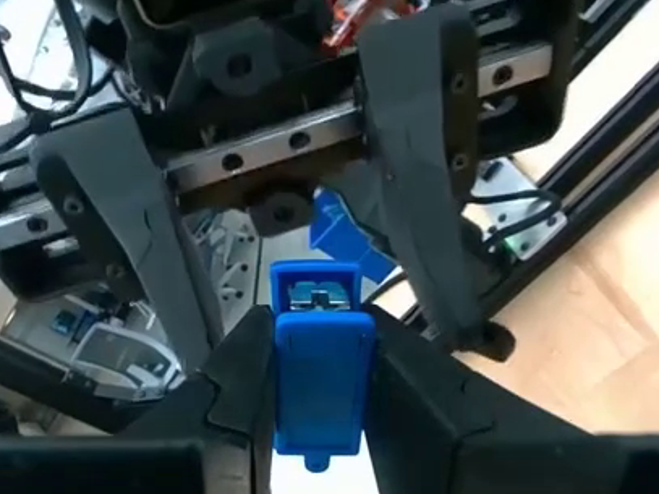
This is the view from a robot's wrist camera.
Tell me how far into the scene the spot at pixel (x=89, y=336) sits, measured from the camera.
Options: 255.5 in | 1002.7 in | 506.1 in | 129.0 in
129.0 in
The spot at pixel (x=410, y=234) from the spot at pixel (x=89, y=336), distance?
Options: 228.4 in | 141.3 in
141.3 in
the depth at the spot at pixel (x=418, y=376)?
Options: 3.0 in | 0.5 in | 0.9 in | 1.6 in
3.0 in
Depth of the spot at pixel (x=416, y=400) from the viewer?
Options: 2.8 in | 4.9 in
2.8 in
